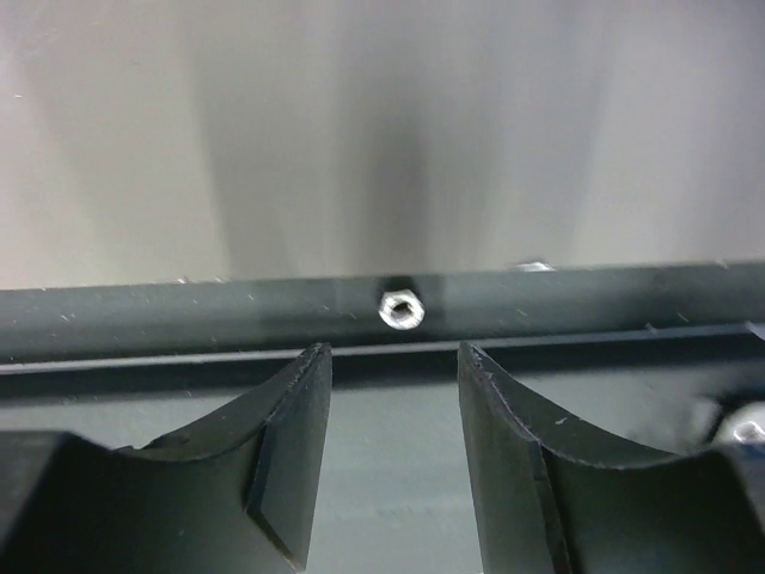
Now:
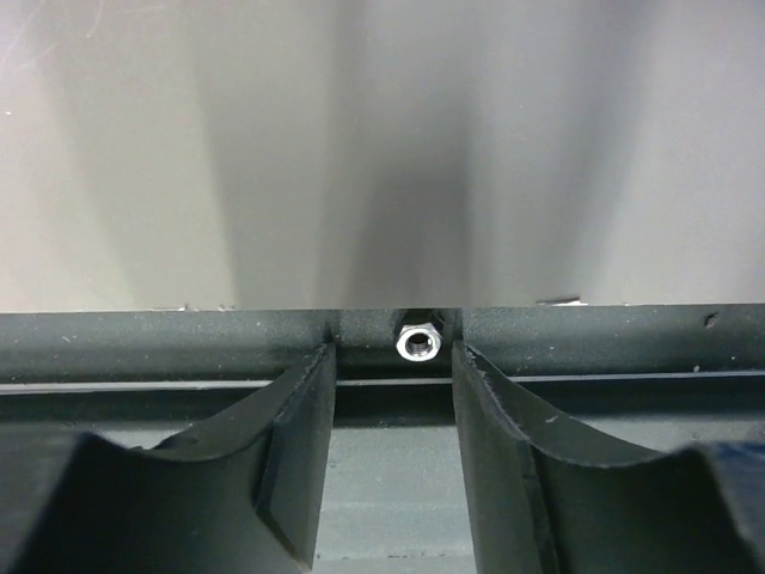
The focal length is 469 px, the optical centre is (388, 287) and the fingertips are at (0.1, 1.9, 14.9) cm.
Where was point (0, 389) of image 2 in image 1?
[0, 369]
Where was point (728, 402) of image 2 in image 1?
[677, 355]
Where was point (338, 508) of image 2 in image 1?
[329, 470]
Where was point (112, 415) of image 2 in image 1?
[114, 388]
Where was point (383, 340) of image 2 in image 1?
[367, 308]
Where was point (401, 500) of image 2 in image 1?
[388, 459]
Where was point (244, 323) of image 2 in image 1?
[237, 297]
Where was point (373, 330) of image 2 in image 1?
[357, 299]
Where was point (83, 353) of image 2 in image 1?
[80, 331]
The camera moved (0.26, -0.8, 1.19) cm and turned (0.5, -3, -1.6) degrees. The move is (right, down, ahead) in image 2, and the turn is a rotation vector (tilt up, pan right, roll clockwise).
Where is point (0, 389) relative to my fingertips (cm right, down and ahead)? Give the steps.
In image 1: (0, 369)
Lens distortion: small
Corrected for the turn = (0, 369) rotated by (-0.5, 3, 1.6) degrees = (37, 360)
Disparity in x = 37 - 0 = 37 px
Pixels from centre = 37 - 388 = -351 px
Depth = (focal length * move right - pixels from centre * move ahead) / disparity = (469 * 0.26 - (-351) * 1.19) / 37 = (121.94 - (-417.69)) / 37 = 539.63 / 37 = 14.6 cm
Right of the camera ≈ -12.3 cm
Down from the camera ≈ 3.2 cm
From the fingertips = (right, down, depth) - fingertips = (-12.3, 3.2, 14.6) - (0.1, 1.9, 14.9) = (-12.4, 1.3, -0.3) cm
If I closed now, would that point be between the fingertips? no
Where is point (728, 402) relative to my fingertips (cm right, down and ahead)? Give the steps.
In image 1: (677, 355)
Lens distortion: small
Corrected for the turn = (677, 355) rotated by (-0.5, 3, 1.6) degrees = (710, 370)
Disparity in y = 370 - 402 = -32 px
Pixels from centre = 370 - 287 = 83 px
Depth = (focal length * move down - pixels from centre * move ahead) / disparity = (469 * (-0.8) - 83 * 1.19) / (-32) = (-375.2 - 98.77) / (-32) = -473.97 / (-32) = 14.8 cm
Right of the camera ≈ 10.9 cm
Down from the camera ≈ 3.7 cm
From the fingertips = (right, down, depth) - fingertips = (10.9, 3.7, 14.8) - (0.1, 1.9, 14.9) = (10.8, 1.8, -0.1) cm
If I closed now, would that point be between the fingertips? no
